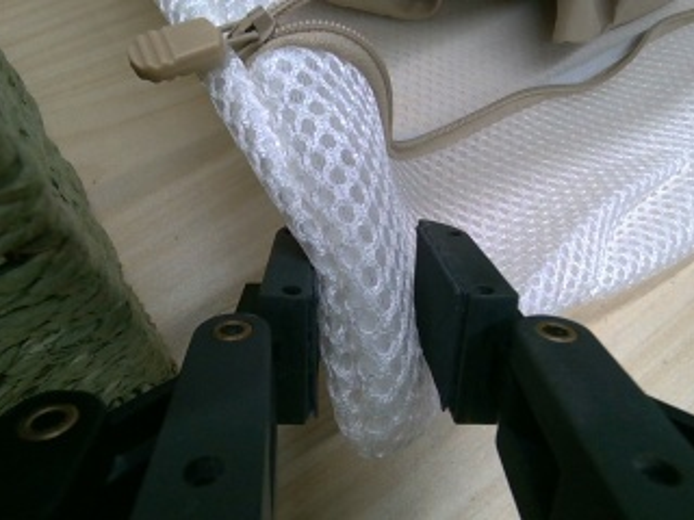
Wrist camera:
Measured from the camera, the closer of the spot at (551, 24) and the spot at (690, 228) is the spot at (690, 228).
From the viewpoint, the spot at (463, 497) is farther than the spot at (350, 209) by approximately 0.026 m.
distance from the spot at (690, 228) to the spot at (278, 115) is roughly 0.132 m
